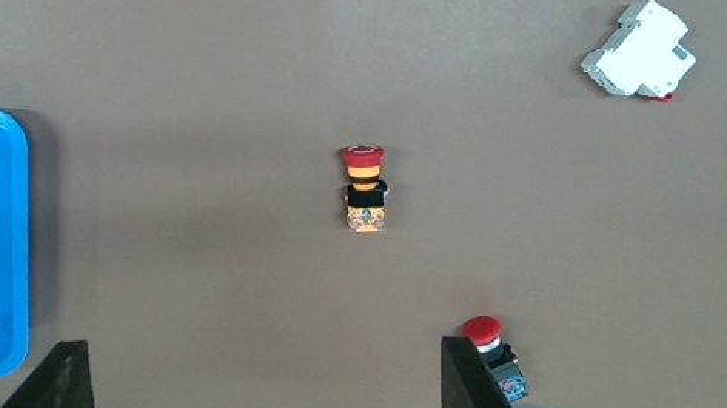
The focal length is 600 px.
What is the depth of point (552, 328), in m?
0.584
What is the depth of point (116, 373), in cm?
60.6
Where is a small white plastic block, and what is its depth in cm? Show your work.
Position in the image: (643, 60)
Opposite edges: (613, 92), (677, 17)
Size in pixels = √((677 - 613)² + (92 - 17)²) = 99 px
Physical size ≈ 8.3 cm
Distance from the camera = focal length · physical size / size in pixels = 600 · 8.3 / 99 = 50.3 cm
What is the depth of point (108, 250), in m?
0.591
